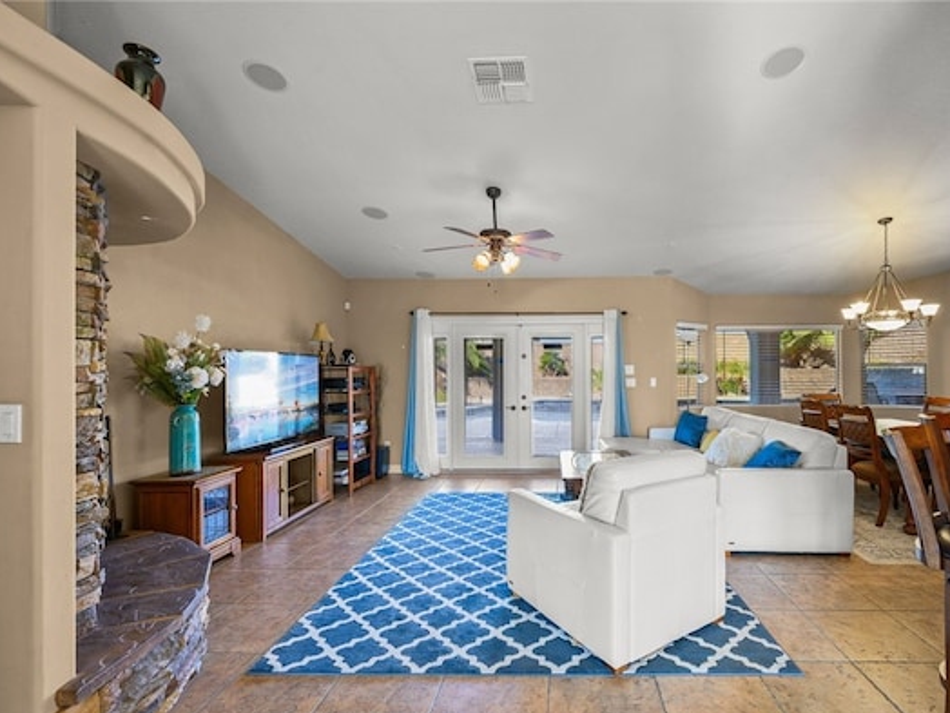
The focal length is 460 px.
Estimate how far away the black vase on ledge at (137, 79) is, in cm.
176.2
